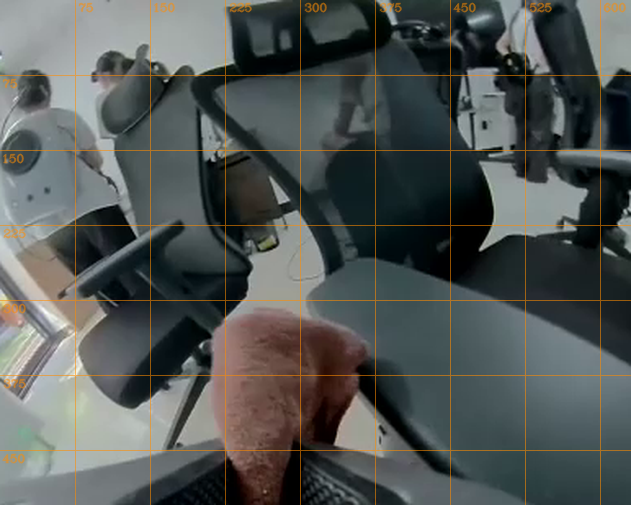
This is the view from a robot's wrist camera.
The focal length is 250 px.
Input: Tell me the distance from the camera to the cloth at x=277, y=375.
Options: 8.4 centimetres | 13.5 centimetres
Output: 8.4 centimetres
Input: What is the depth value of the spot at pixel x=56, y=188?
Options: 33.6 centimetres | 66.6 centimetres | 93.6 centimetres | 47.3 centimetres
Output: 66.6 centimetres
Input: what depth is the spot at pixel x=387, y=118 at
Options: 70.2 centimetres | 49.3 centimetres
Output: 49.3 centimetres
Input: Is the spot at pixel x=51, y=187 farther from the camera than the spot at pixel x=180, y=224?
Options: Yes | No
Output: Yes
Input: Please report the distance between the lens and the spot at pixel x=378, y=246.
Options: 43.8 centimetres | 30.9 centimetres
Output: 43.8 centimetres
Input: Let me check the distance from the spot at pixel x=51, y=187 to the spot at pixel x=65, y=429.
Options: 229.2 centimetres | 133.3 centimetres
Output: 133.3 centimetres
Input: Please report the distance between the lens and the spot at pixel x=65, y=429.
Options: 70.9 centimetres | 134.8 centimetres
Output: 70.9 centimetres
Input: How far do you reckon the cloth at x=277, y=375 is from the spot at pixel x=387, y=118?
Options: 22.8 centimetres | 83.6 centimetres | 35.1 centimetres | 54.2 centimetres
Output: 54.2 centimetres
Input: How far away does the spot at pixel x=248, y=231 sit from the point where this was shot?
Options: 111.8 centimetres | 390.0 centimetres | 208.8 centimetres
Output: 208.8 centimetres
